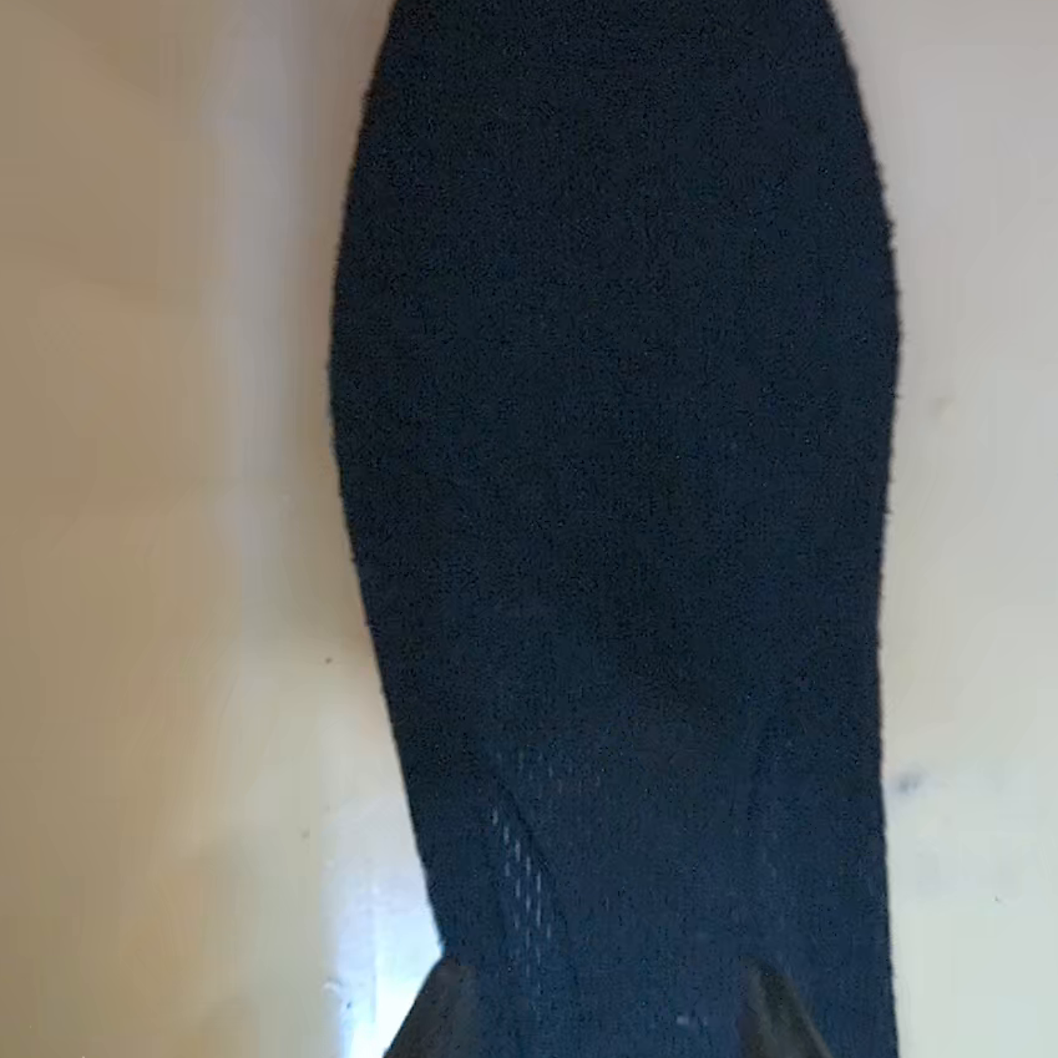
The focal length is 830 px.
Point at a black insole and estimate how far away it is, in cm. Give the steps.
Location: (618, 279)
Edge pixels: (354, 549), (880, 544)
Span in pixels = sqrt((880 - 354)**2 + (549 - 544)**2) = 526 px
True span ~ 7.4 cm
Distance = focal length * true span / span in pixels = 830 * 7.4 / 526 = 11.7 cm
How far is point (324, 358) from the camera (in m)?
0.109
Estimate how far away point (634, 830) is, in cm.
11.7
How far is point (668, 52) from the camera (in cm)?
10.5
